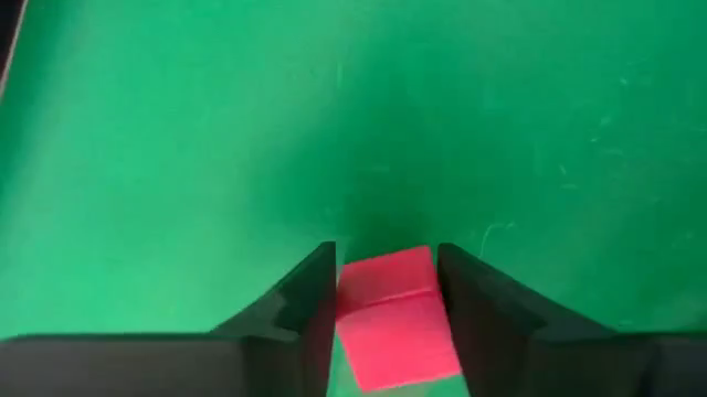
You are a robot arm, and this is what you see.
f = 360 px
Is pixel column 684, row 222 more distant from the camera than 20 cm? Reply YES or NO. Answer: NO.
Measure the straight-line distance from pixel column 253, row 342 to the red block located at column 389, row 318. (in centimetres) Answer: 5.7 cm.
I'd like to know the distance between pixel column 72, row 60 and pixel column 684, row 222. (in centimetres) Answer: 19.0 cm.
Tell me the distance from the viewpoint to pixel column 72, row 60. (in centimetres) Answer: 10.6 cm.
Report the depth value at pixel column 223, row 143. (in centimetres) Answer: 11.0 cm.
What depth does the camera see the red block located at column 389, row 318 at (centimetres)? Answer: 9.3 cm.
